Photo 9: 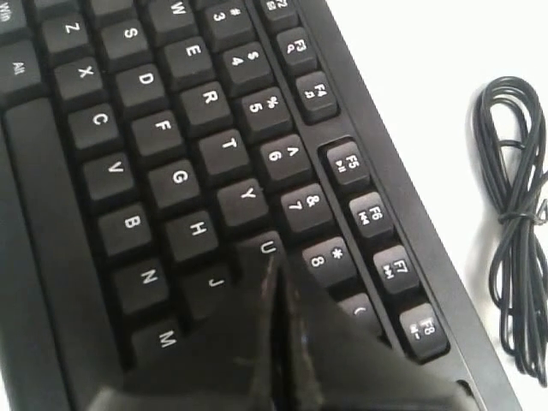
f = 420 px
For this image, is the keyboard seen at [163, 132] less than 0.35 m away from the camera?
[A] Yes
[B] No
A
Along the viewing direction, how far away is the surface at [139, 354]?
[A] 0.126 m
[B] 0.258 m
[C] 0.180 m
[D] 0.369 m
A
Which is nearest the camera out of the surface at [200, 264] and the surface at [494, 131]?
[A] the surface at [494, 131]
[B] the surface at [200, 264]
B
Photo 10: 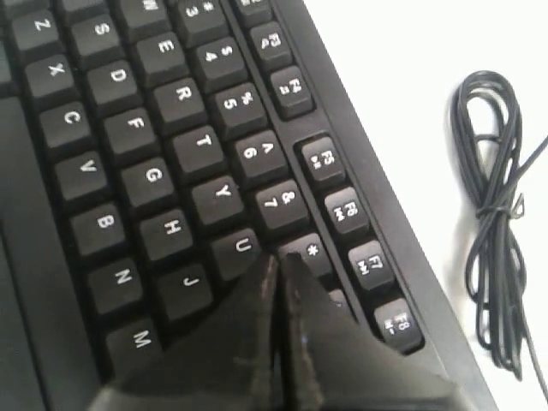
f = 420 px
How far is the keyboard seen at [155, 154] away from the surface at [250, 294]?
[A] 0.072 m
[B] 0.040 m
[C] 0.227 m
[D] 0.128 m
A
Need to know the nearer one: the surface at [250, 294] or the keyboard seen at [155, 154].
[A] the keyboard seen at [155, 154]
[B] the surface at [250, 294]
B
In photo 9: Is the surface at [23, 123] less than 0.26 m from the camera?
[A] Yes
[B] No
A
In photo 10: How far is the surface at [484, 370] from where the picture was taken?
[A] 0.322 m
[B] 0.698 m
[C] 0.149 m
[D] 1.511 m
C
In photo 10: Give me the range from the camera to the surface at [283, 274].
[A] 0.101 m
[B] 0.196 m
A
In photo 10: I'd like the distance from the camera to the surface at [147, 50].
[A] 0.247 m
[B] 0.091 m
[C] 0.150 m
C
